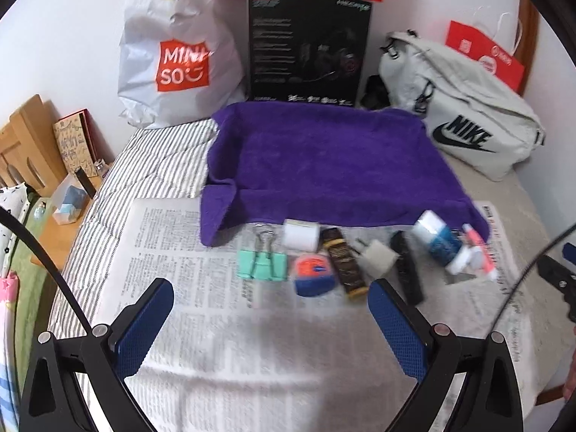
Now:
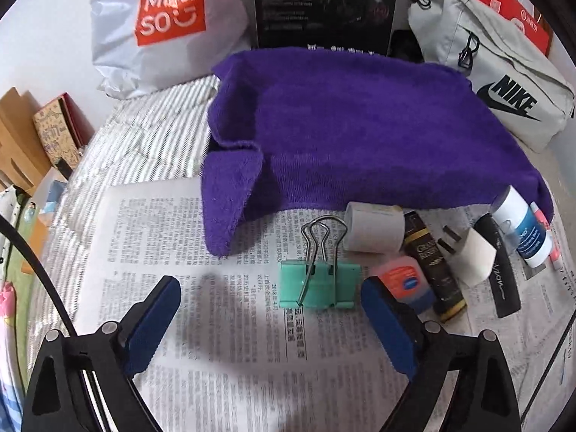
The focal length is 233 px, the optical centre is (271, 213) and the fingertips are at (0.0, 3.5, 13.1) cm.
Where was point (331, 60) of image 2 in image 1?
[303, 112]
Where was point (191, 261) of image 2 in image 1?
[190, 249]
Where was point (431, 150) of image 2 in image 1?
[368, 184]
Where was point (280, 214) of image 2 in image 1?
[247, 225]
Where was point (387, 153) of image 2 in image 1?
[328, 187]
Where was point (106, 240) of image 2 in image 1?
[134, 233]
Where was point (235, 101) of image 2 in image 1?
[226, 147]
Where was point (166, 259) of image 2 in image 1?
[175, 247]
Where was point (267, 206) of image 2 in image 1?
[239, 220]
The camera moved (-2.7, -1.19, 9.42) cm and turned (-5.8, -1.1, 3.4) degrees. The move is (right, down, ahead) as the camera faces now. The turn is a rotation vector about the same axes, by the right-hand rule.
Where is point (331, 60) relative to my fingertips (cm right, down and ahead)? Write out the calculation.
Match in image 1: (303, 112)
Lens distortion: too large to triangulate
Estimated depth ≈ 23.8 cm
Right of the camera ≈ 7.5 cm
Down from the camera ≈ -19.1 cm
Offset = (right, down, depth) − fingertips = (7.5, -19.1, 23.8) − (0.0, 3.5, 13.1) = (7.5, -22.6, 10.7) cm
Between the fingers? no
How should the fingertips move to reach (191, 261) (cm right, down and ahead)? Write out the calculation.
Match in image 1: (190, 249)
Lens distortion: small
Without the rotation = (190, 249) rotated by (5.8, 1.1, -3.4) degrees = (197, 230)
Disparity in y = 230 − 261 = -31 px
Pixels from centre = 230 − 213 = 17 px
Depth = (focal length × move down − pixels from centre × move ahead) ÷ disparity = (233 × (-1.19) − 17 × 9.42) ÷ (-31) = (-277.27 − 160.14) ÷ (-31) = -437.41 ÷ (-31) = 14.1 cm
Right of the camera ≈ -5.2 cm
Down from the camera ≈ 3.1 cm
Offset = (right, down, depth) − fingertips = (-5.2, 3.1, 14.1) − (0.0, 3.5, 13.1) = (-5.2, -0.4, 1.0) cm
Between the fingers? no
